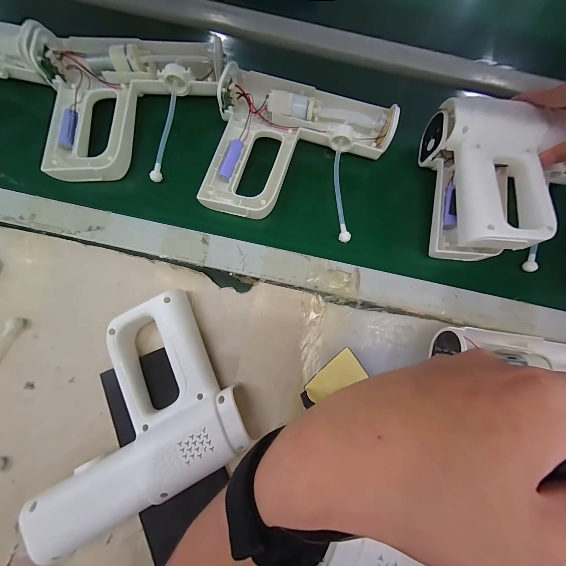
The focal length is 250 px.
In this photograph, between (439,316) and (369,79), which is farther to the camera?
(369,79)

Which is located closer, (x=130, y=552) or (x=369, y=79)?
(x=130, y=552)

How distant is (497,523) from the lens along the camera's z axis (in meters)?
0.078

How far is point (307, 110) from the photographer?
1.030ft

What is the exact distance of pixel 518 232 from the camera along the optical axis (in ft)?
0.813

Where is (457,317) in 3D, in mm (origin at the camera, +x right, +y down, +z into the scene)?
(206, 41, 301)

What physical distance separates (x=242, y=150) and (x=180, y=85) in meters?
0.119

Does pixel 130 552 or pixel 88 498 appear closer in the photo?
pixel 88 498

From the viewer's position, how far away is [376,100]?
39.2 centimetres

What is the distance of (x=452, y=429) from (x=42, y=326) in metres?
0.397

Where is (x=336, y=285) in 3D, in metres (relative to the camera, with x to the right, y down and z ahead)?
(0.064, 0.003, 0.305)

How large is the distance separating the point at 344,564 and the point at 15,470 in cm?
32.7

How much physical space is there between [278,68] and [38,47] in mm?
294

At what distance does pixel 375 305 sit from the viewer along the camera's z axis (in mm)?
301

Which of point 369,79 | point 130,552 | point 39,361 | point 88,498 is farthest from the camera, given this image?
point 369,79

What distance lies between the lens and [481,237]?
24.9 centimetres

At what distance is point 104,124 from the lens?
315mm

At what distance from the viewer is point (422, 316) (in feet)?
0.977

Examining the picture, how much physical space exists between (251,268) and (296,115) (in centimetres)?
19.9

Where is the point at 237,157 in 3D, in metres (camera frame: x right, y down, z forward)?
(-0.055, -0.152, 0.307)

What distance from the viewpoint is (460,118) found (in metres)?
0.273

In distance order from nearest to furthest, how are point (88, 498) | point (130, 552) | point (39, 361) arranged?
1. point (88, 498)
2. point (130, 552)
3. point (39, 361)

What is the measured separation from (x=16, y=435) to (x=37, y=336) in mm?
103
